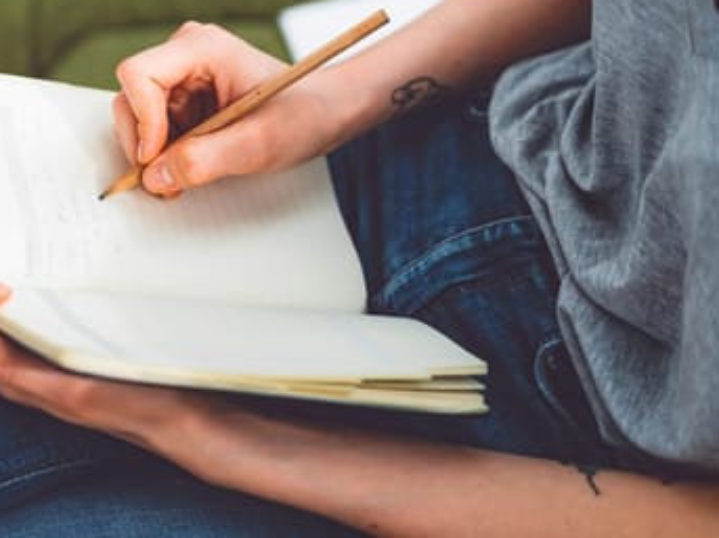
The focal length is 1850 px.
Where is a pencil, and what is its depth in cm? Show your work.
Position in the image: (263, 93)
Endpoints: (101, 197), (386, 13)
Apparent size = √((386 − 101)² + (197 − 13)²) = 339 px
Actual size ≈ 14.7 cm
Depth = focal length × actual size / apparent size = 1850 × 14.7 / 339 = 80.2 cm
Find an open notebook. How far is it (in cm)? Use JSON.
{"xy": [172, 260], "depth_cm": 80.8}
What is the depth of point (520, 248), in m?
0.820
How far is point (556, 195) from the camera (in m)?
0.802
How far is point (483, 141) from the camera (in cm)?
88.8
